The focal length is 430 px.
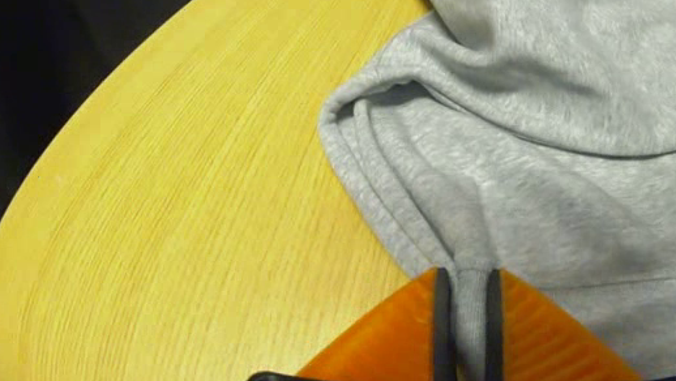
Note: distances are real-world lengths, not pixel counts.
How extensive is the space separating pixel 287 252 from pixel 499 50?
139 millimetres

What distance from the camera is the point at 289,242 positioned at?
7.20 inches

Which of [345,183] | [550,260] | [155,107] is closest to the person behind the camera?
[550,260]

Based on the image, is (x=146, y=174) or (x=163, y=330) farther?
(x=146, y=174)

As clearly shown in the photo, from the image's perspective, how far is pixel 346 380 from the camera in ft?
0.309

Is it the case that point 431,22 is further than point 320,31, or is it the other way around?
point 320,31

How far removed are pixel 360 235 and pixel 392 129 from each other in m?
0.059

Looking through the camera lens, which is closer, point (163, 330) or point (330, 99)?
point (163, 330)

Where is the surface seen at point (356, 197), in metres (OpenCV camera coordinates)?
(0.008, 0.004, 0.182)

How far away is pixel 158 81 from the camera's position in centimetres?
27.4

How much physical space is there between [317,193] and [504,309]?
10.6 centimetres

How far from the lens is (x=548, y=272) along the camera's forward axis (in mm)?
141

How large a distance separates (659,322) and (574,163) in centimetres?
8.9

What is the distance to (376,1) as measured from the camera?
0.301 meters

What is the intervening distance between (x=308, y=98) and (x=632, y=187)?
0.590ft

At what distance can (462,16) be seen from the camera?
0.622 ft

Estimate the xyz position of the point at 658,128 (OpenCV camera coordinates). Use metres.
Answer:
(0.149, -0.028, 0.152)

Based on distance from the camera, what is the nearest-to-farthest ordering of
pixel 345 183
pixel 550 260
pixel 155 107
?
pixel 550 260
pixel 345 183
pixel 155 107

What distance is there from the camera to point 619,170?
155 millimetres

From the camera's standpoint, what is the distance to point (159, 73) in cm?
28.0

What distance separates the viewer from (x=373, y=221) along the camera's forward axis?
17.4cm

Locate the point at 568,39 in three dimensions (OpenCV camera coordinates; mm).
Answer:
(105, -78, 159)

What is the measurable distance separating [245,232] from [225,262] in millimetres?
19
